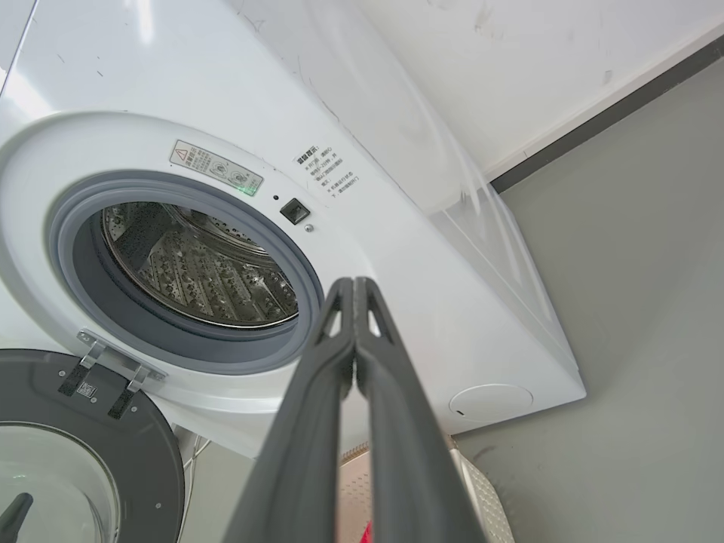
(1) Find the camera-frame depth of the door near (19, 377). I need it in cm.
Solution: About 47cm.
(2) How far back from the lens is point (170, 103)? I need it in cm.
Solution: Estimated at 28cm.
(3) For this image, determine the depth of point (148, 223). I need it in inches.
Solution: 27in, roughly.
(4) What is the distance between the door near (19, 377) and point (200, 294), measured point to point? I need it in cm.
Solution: roughly 30cm
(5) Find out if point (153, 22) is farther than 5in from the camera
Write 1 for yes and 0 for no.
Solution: 1
